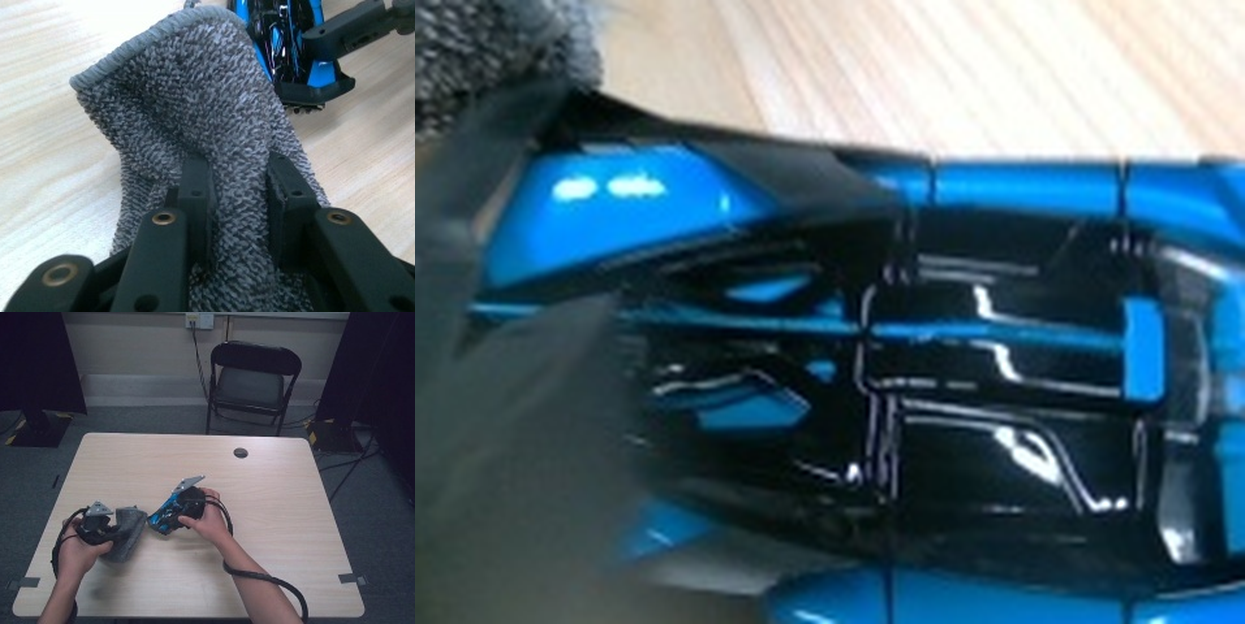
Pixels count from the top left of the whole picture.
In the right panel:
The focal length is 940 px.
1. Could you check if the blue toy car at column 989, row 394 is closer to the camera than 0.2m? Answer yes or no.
Yes.
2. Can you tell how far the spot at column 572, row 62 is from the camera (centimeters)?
13.2
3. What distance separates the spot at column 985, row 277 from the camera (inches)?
4.0
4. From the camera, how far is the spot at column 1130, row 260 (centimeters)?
10.3
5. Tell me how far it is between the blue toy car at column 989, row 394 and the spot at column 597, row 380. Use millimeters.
39
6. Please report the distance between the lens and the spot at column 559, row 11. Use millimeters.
128
